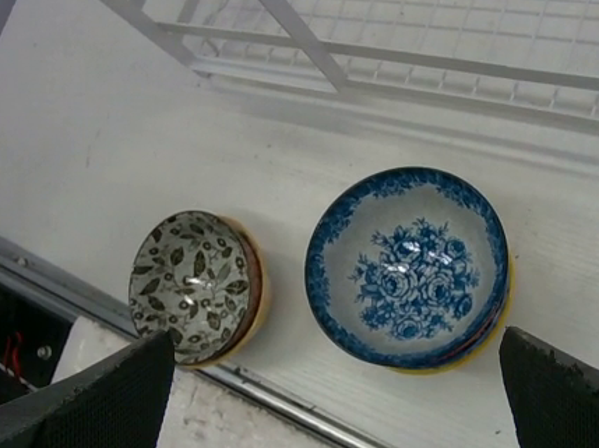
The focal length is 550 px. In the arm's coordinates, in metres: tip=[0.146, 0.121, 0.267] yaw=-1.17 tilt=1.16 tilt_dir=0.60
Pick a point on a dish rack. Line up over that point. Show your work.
Dish rack: at (534, 18)
Where the gripper would land: (496, 366)
Error right in the image ≈ 0.047 m
Error up in the image ≈ 0.259 m
Image right, in the arm's axes = (cos(yaw), sin(yaw)) = (cos(-1.17), sin(-1.17)) = (0.390, -0.921)
Image up, in the arm's axes = (-sin(yaw), cos(yaw)) = (0.921, 0.390)
Move = error right × image right + error up × image up = 0.047 × (0.390, -0.921) + 0.259 × (0.921, 0.390) = (0.257, 0.058) m
Target = tip + move = (0.146, 0.121) + (0.257, 0.058) = (0.403, 0.179) m
Distance to move = √(0.257² + 0.058²) = 0.263 m
Lined up before the move (within 0.02 m)? 0.263 ≥ 0.02, so no
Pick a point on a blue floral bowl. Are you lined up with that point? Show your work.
Blue floral bowl: at (407, 256)
Where the gripper would land: (496, 366)
Error right in the image ≈ -0.040 m
Error up in the image ≈ 0.067 m
Image right, in the arm's axes = (cos(yaw), sin(yaw)) = (cos(-1.17), sin(-1.17)) = (0.390, -0.921)
Image up, in the arm's axes = (-sin(yaw), cos(yaw)) = (0.921, 0.390)
Move = error right × image right + error up × image up = -0.040 × (0.390, -0.921) + 0.067 × (0.921, 0.390) = (0.046, 0.063) m
Target = tip + move = (0.146, 0.121) + (0.046, 0.063) = (0.192, 0.184) m
Distance to move = √(0.046² + 0.063²) = 0.078 m
Lined up (within 0.02 m)? 0.078 ≥ 0.02, so no
